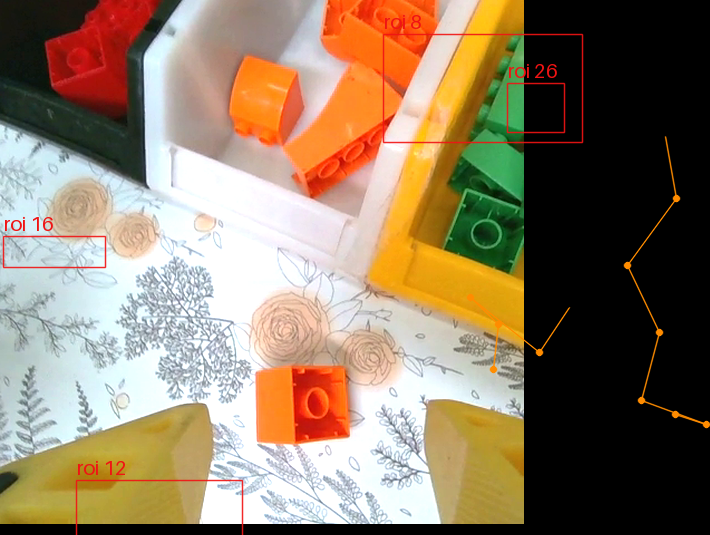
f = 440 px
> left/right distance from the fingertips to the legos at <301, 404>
The left-right offset of the legos at <301, 404> with respect to the end effector is 0.6 cm to the left.
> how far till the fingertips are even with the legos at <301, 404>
The approach-axis offset between the TCP and the legos at <301, 404> is 7.2 cm.
